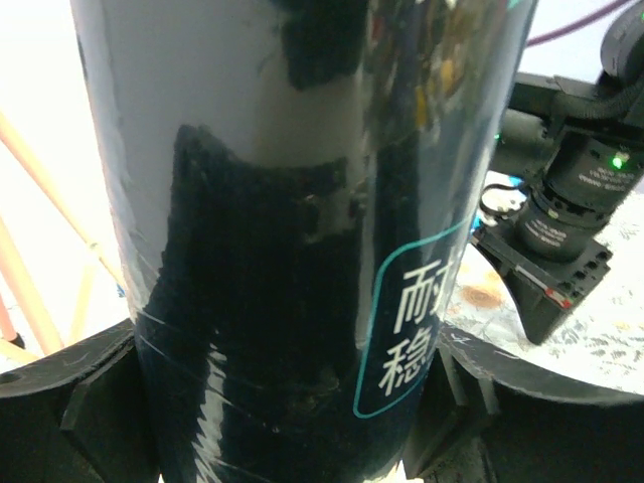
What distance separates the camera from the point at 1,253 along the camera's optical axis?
12.85 inches

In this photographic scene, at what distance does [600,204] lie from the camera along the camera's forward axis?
31.6 cm

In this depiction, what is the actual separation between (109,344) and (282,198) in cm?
6.1

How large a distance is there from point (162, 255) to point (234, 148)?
0.072ft

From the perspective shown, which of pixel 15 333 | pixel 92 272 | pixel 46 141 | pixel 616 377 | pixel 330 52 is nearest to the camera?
pixel 330 52

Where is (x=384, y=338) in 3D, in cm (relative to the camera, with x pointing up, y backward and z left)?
(-1.5, -6.9, -1.0)

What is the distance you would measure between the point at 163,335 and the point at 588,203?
330 millimetres

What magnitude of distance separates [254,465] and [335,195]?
2.18 inches

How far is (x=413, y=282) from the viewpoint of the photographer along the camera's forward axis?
0.218 ft

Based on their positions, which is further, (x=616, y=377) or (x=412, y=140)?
(x=616, y=377)

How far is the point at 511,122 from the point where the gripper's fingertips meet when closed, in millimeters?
233

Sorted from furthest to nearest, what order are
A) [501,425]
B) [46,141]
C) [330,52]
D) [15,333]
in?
[46,141], [15,333], [501,425], [330,52]

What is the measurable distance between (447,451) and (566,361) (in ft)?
1.221

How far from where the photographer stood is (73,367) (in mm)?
77

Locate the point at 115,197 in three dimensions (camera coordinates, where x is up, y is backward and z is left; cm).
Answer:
(0.7, -6.5, 3.2)

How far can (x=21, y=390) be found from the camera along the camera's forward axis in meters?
0.060

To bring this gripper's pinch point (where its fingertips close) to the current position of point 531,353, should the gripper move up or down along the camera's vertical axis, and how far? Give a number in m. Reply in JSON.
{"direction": "down", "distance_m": 0.085}

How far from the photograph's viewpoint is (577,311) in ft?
1.514

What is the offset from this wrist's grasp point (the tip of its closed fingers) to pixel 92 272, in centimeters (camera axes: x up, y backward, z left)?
(-0.6, -20.8, 18.6)

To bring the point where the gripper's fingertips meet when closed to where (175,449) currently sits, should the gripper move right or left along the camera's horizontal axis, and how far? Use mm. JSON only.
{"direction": "left", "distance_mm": 19}

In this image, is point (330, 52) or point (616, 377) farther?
point (616, 377)

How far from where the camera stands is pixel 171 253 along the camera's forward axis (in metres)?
0.062

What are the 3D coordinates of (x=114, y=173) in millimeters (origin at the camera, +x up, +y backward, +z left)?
(10, -62, 31)

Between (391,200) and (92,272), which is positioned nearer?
(391,200)

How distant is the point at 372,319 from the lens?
0.066 meters

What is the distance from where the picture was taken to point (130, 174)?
0.194 feet
